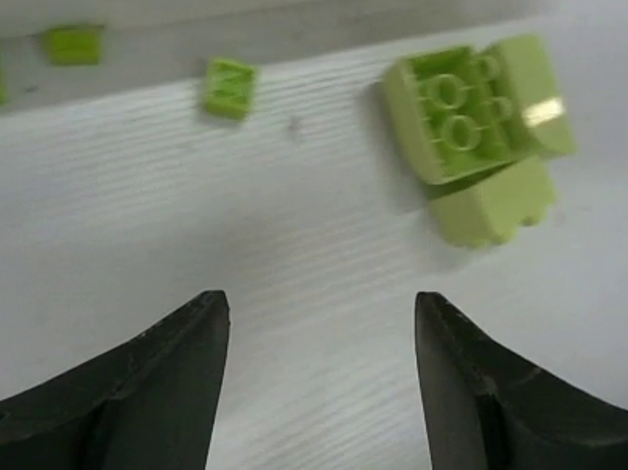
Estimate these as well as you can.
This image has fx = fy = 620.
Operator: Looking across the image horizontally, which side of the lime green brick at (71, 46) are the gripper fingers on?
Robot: Right.
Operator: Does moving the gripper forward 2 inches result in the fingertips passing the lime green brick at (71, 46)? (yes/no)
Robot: No.
